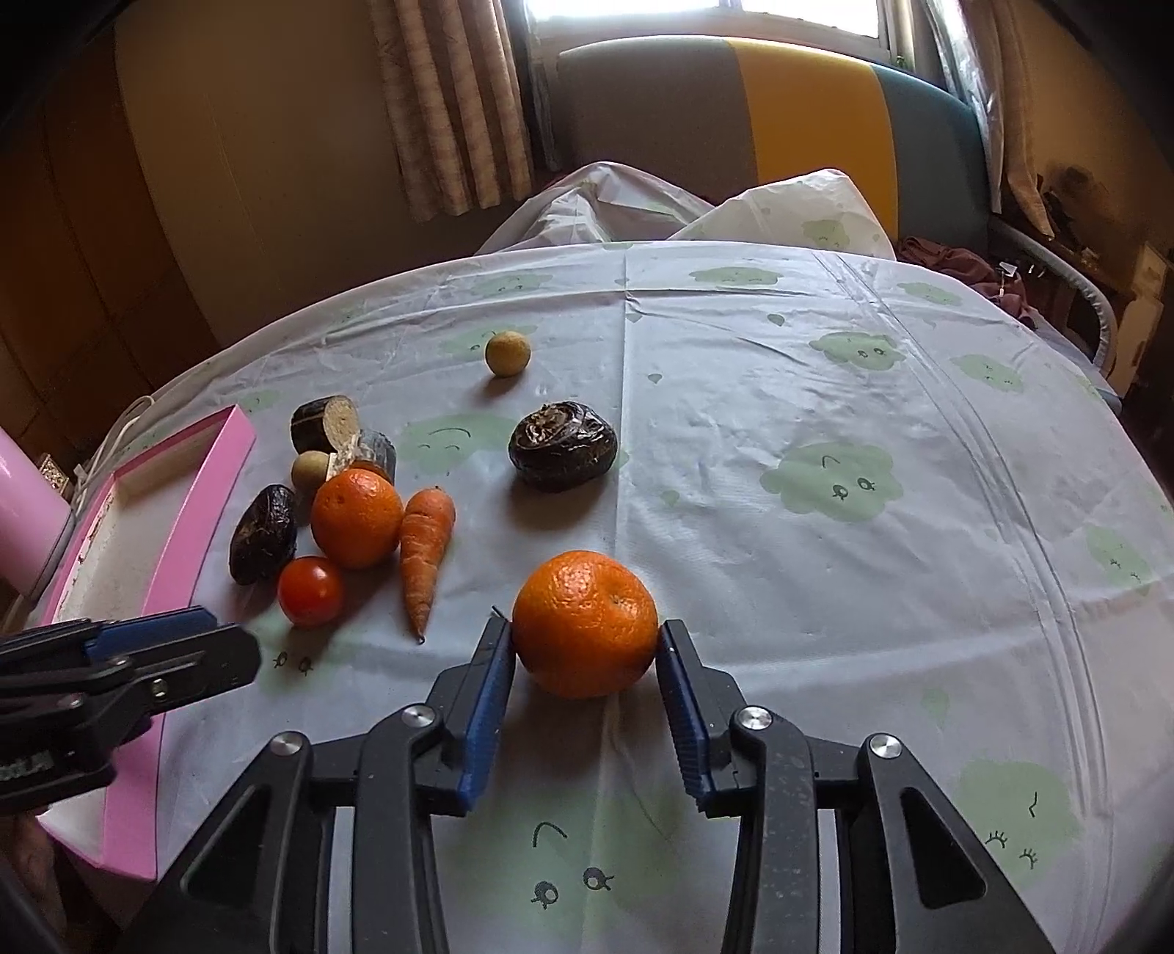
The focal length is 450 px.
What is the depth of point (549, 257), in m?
0.370
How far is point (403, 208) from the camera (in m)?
0.958
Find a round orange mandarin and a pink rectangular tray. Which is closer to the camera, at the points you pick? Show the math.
Round orange mandarin: at (585, 622), depth ≈ 10.6 cm
Pink rectangular tray: at (199, 507), depth ≈ 18.8 cm
Compare the depths: 10.6 < 18.8
Answer: round orange mandarin
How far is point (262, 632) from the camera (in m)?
0.154
